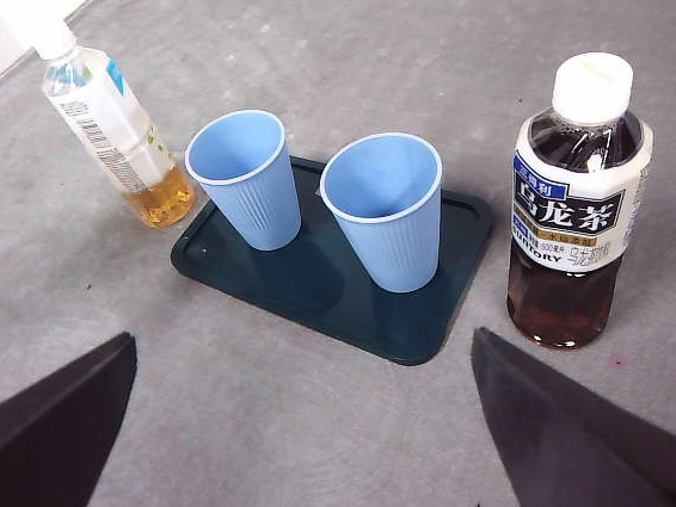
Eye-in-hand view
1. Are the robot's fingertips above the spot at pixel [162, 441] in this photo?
yes
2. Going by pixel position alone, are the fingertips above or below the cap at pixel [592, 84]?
below
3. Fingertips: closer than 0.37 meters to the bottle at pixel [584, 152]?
yes
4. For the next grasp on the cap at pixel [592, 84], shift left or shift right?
right
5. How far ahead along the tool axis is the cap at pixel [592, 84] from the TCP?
0.135 meters
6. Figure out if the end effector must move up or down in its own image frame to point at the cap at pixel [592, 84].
up
